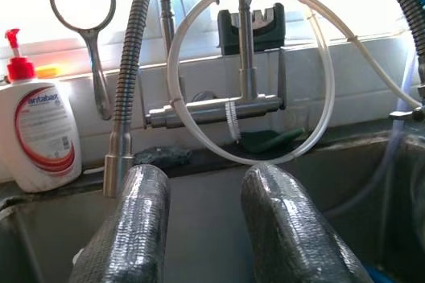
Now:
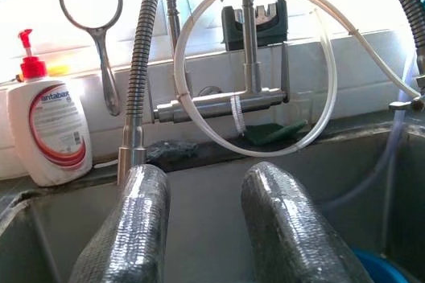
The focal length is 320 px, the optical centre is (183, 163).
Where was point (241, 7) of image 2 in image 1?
[237, 11]
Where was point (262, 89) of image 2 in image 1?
[257, 95]
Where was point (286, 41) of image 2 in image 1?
[283, 46]
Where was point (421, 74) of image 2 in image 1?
[422, 83]
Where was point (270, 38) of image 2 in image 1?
[267, 43]
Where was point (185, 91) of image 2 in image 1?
[178, 96]
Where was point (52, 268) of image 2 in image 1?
[37, 278]
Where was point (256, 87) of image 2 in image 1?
[252, 93]
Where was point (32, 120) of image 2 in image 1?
[18, 123]
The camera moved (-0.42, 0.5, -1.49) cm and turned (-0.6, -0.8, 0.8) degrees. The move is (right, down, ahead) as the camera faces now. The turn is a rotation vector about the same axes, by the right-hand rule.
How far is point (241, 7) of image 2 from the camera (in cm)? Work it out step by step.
In image 1: (237, 11)
Lens distortion: small
With the camera's turn undone = (237, 11) rotated by (0.6, 0.8, -0.8) degrees = (240, 6)
Parallax in x = 240 − 241 = -1 px, too small to triangulate
Depth by eye ≈ 43.0 cm
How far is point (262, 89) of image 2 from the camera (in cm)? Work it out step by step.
In image 1: (257, 95)
Lens distortion: small
With the camera's turn undone = (257, 95) rotated by (0.6, 0.8, -0.8) degrees = (261, 90)
Parallax in x = 261 − 262 = -1 px, too small to triangulate
Depth by eye ≈ 43.8 cm
